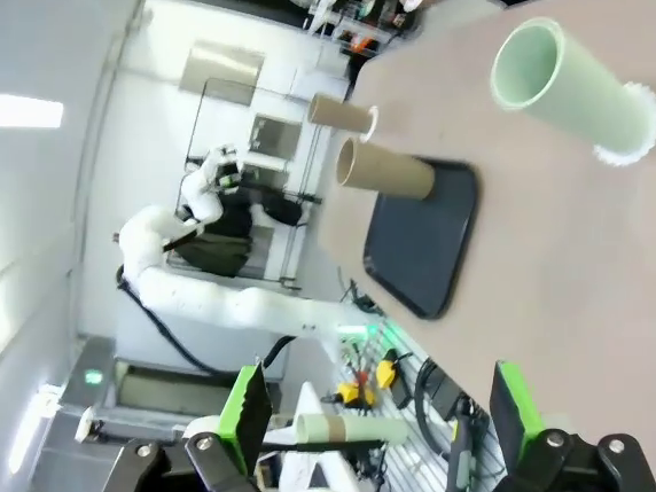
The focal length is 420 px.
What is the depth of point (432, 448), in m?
0.803
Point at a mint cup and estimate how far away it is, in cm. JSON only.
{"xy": [531, 73], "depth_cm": 35.3}
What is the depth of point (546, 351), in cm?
43.8
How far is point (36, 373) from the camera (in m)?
2.696
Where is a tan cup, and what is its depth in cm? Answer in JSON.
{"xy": [368, 165], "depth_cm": 64.9}
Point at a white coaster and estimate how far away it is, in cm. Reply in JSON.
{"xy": [612, 158], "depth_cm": 38.6}
